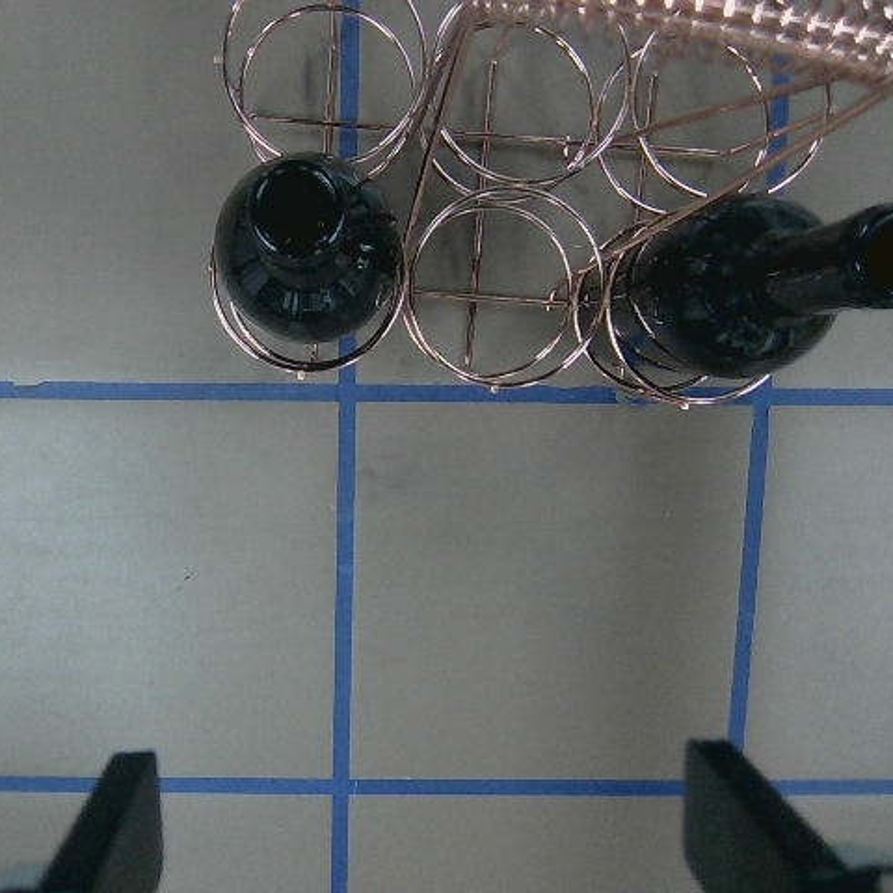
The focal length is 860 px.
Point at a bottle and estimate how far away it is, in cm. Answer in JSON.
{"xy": [307, 242], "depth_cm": 23.3}
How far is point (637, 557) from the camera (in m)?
0.506
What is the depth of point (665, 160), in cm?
47.8
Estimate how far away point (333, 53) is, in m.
0.470
